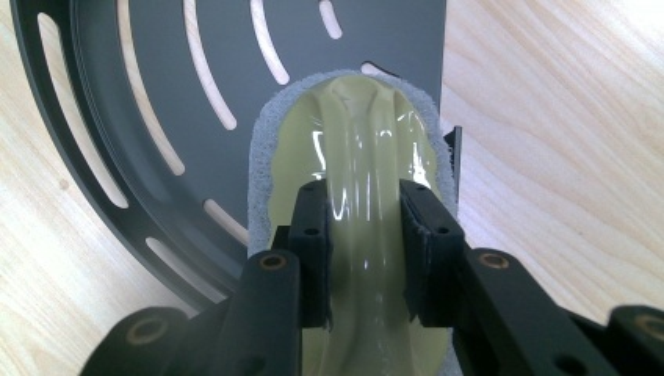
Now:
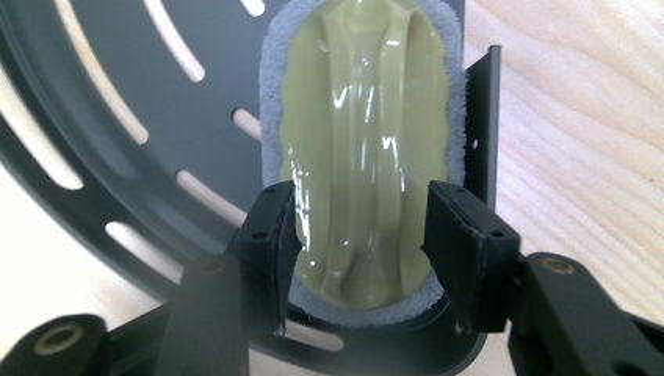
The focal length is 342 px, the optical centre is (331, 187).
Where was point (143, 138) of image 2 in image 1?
[180, 171]
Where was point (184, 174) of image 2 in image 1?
[210, 203]
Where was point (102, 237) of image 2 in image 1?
[145, 248]
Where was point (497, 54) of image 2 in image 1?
[459, 132]
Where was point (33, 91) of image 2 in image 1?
[96, 127]
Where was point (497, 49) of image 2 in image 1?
[459, 129]
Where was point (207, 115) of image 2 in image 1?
[235, 157]
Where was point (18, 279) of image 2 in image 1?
[54, 283]
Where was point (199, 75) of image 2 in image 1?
[232, 125]
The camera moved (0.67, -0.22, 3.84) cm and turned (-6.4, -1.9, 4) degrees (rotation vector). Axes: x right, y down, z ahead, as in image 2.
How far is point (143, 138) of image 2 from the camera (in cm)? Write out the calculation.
In image 1: (180, 171)
Lens distortion: small
Corrected for the turn = (180, 171) rotated by (6.4, 1.9, -4) degrees = (190, 143)
Parallax in x = 190 - 143 = 47 px
Pixels from centre = 190 - 331 = -141 px
Depth = (focal length * move right - pixels from centre * move ahead) / parallax = (342 * 0.67 - (-141) * 3.84) / 47 = (229.14 - (-541.44)) / 47 = 770.58 / 47 = 16.4 cm
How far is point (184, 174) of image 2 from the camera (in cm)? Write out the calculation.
In image 1: (210, 203)
Lens distortion: small
Corrected for the turn = (210, 203) rotated by (6.4, 1.9, -4) degrees = (223, 173)
Parallax in x = 223 - 184 = 39 px
Pixels from centre = 223 - 331 = -108 px
Depth = (focal length * move right - pixels from centre * move ahead) / parallax = (342 * 0.67 - (-108) * 3.84) / 39 = (229.14 - (-414.72)) / 39 = 643.86 / 39 = 16.5 cm
